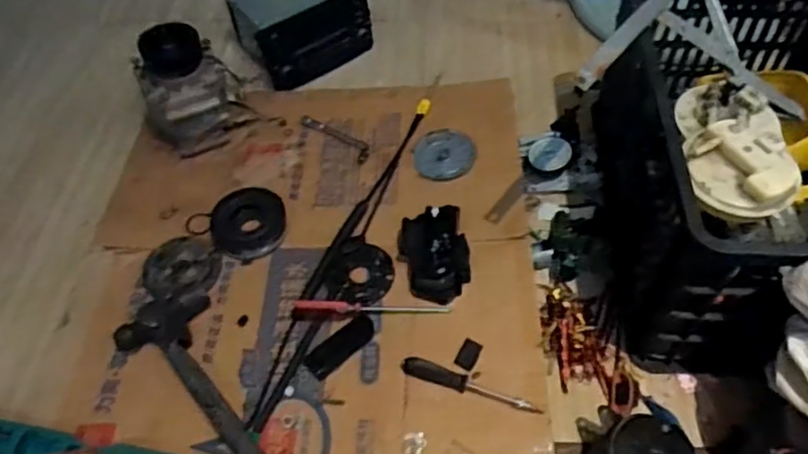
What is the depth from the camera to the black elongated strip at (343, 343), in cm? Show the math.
Edges: (309, 371), (372, 319)
True size across the line of sight ≈ 10.7 cm
Size in pixels = sqrt((372 - 309)^2 + (371 - 319)^2) = 82 px
Focal length ≈ 650 px
Distance = focal length * true size / size in pixels = 650 * 10.7 / 82 = 84.8 cm
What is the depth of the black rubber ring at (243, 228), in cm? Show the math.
Edges: (209, 224), (287, 224)
True size across the line of sight ≈ 11.3 cm
Size in pixels = 287 - 209 = 78 px
Distance = focal length * true size / size in pixels = 650 * 11.3 / 78 = 94.2 cm
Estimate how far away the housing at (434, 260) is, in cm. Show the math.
Edges: (440, 206), (440, 304)
True size across the line of sight ≈ 13.3 cm
Size in pixels = 304 - 206 = 98 px
Distance = focal length * true size / size in pixels = 650 * 13.3 / 98 = 88.2 cm
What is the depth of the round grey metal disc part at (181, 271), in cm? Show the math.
Edges: (142, 267), (221, 267)
True size across the line of sight ≈ 11.1 cm
Size in pixels = 221 - 142 = 79 px
Distance = focal length * true size / size in pixels = 650 * 11.1 / 79 = 91.3 cm
